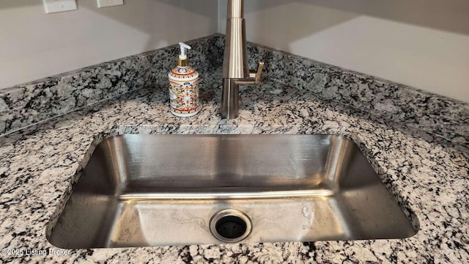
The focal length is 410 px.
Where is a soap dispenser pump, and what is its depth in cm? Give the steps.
Position in the image: (184, 86)
Edges: (182, 42), (185, 116)
Span in pixels = sqrt((185 - 182)^2 + (116 - 42)^2) = 74 px
Physical span: about 19.3 cm
Depth = focal length * physical span / span in pixels = 410 * 19.3 / 74 = 106.9 cm
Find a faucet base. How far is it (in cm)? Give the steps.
Position in the image: (230, 99)
Edges: (230, 78), (230, 118)
Span in pixels = 118 - 78 = 40 px
Physical span: about 10.4 cm
Depth = focal length * physical span / span in pixels = 410 * 10.4 / 40 = 106.6 cm
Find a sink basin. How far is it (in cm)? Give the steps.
Position in the image: (226, 193)
Edges: (71, 193), (385, 191)
Span in pixels = sqrt((385 - 71)^2 + (193 - 191)^2) = 314 px
Physical span: about 84.5 cm
Depth = focal length * physical span / span in pixels = 410 * 84.5 / 314 = 110.3 cm
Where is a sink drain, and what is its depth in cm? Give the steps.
Position in the image: (230, 225)
Edges: (210, 224), (251, 226)
Span in pixels = sqrt((251 - 210)^2 + (226 - 224)^2) = 41 px
Physical span: about 10.8 cm
Depth = focal length * physical span / span in pixels = 410 * 10.8 / 41 = 108.0 cm
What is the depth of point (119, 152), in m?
1.09
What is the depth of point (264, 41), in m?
1.34
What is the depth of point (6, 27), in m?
0.95
